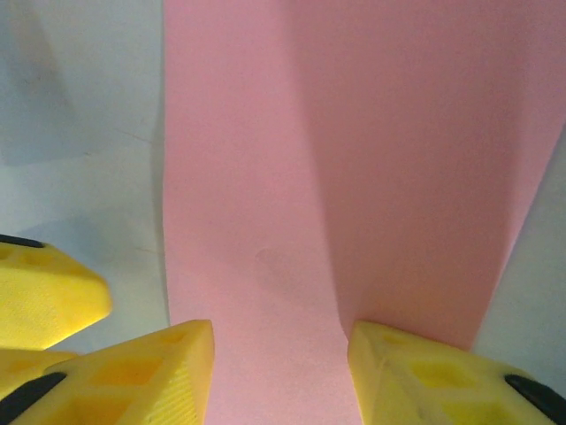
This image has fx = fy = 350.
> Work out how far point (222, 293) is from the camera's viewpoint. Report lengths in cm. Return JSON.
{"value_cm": 11.9}
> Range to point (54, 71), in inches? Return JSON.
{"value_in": 5.6}
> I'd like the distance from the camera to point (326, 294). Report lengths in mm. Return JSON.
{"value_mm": 93}
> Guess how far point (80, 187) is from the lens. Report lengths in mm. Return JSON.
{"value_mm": 158}
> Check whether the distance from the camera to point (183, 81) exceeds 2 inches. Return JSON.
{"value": true}
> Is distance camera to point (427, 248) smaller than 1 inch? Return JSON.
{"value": false}
